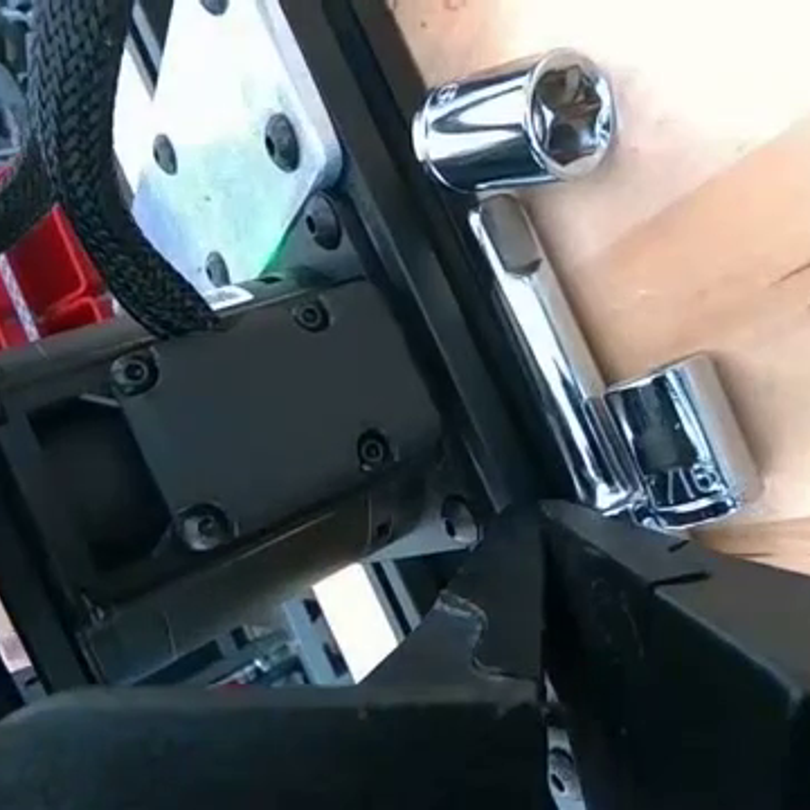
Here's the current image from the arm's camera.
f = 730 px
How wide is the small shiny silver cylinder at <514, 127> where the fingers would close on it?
16 mm
